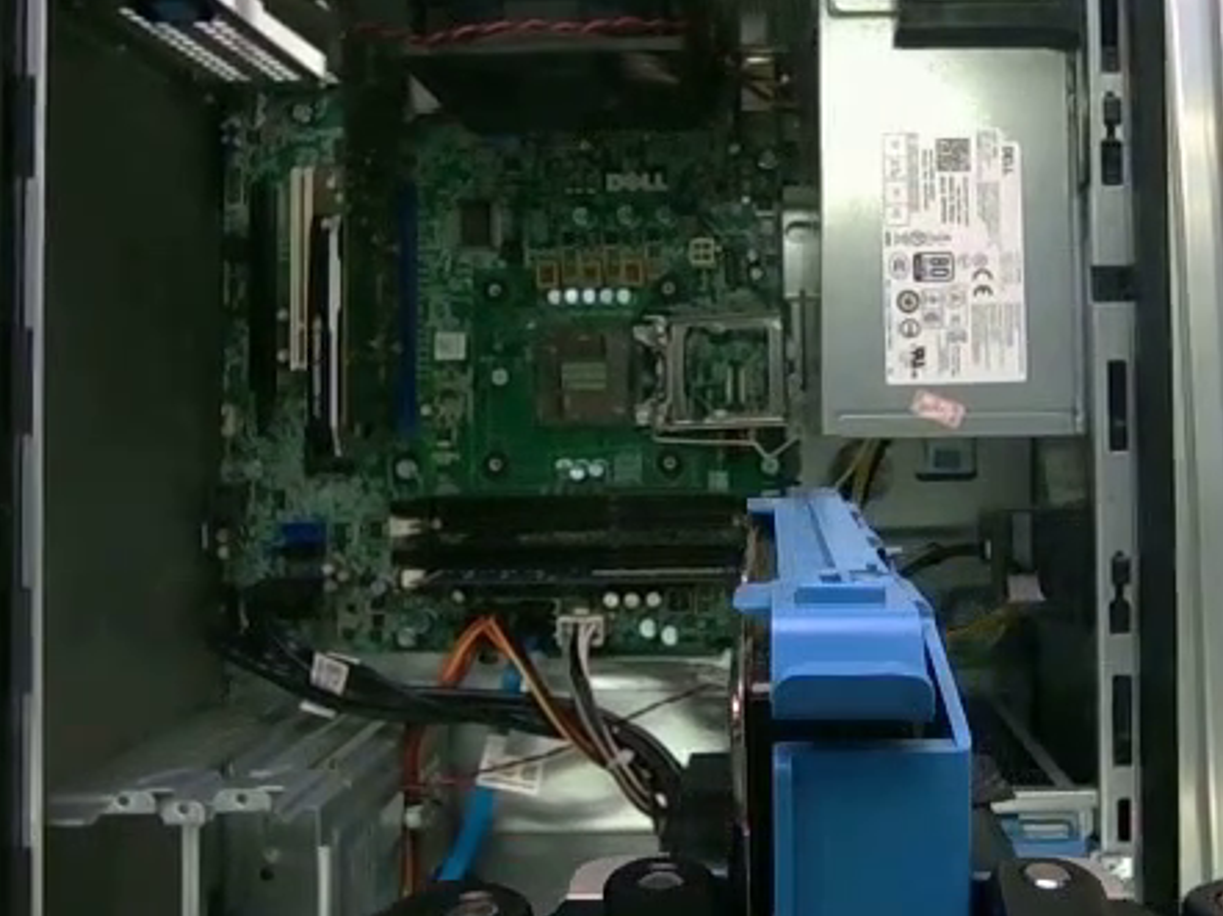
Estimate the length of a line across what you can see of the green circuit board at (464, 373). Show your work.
Physical size ≈ 24.2 cm
Opposite edges: (225, 368), (787, 380)
Apparent size = √((787 - 225)² + (380 - 368)²) = 562 px
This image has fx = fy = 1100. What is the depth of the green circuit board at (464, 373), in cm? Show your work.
Distance = focal length · physical size / apparent size = 1100 · 24.2 / 562 = 47.4 cm
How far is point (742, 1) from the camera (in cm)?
34.7
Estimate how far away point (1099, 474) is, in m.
0.322
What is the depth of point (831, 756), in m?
0.117
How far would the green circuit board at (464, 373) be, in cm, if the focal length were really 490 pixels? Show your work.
Distance = focal length · physical size / apparent size = 490 · 24.2 / 562 = 21.1 cm
